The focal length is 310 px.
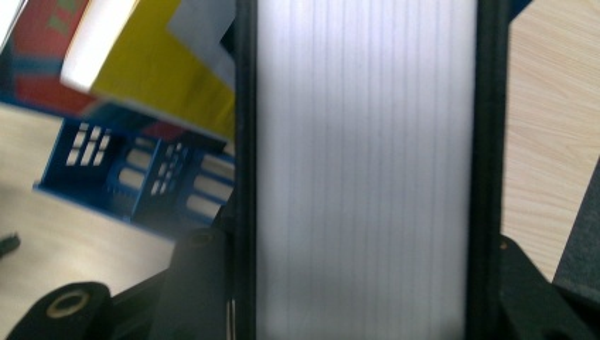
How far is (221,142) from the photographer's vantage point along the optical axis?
31.9 centimetres

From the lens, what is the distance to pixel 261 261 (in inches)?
2.39

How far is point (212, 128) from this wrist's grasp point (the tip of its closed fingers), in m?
0.16

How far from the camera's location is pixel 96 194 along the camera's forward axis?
11.52 inches

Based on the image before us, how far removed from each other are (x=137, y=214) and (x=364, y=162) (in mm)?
259

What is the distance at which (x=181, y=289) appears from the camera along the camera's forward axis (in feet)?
0.20

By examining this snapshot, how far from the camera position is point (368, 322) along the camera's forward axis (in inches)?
2.35

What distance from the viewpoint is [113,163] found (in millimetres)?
340

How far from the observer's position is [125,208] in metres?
0.28

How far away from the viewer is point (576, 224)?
1.01m

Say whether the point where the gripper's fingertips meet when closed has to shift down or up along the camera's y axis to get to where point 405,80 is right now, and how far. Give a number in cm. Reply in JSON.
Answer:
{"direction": "up", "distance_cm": 2.3}

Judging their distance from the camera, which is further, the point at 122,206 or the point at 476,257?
the point at 122,206

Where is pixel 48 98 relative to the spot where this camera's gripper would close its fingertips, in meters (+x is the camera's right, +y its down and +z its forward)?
(-0.114, -0.036, 0.016)

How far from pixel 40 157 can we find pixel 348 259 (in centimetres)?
41.9

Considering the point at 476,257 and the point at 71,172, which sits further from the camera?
the point at 71,172

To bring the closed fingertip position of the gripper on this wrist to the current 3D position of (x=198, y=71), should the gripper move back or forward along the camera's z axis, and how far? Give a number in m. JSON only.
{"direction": "forward", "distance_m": 0.069}

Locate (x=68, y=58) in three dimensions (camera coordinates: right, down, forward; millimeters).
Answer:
(-94, -45, 125)

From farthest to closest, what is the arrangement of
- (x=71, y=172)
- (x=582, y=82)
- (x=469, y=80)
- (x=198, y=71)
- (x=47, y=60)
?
1. (x=582, y=82)
2. (x=71, y=172)
3. (x=198, y=71)
4. (x=47, y=60)
5. (x=469, y=80)

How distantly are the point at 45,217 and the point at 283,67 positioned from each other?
41.5cm

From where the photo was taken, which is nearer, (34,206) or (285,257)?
(285,257)

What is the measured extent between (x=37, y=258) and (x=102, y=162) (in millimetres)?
145

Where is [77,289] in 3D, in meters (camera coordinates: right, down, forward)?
(-0.046, 0.025, 0.063)

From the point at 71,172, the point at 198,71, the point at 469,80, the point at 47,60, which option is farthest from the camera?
the point at 71,172

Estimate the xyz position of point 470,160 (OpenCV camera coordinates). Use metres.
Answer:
(0.031, -0.002, 0.056)

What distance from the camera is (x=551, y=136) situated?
340 millimetres

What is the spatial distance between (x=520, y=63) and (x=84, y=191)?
0.47 metres
